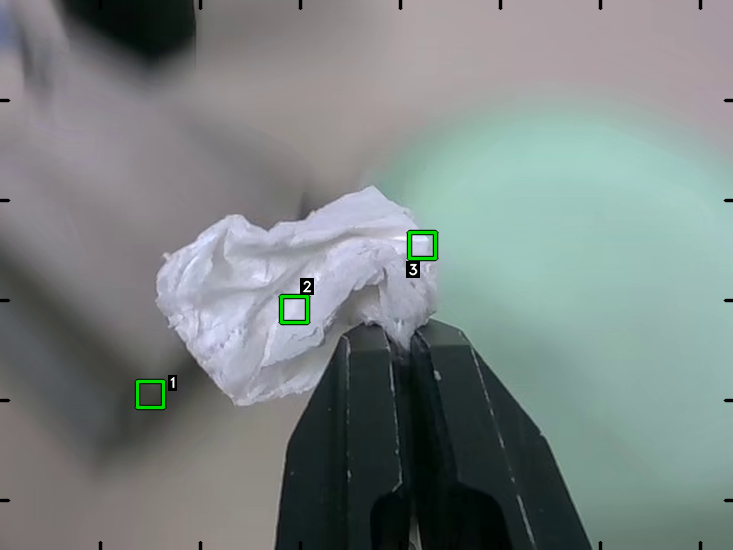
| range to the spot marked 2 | 0.10 m. |
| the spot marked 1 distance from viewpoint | 0.18 m. |
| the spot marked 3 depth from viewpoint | 0.10 m. |
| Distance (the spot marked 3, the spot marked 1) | 0.12 m. |
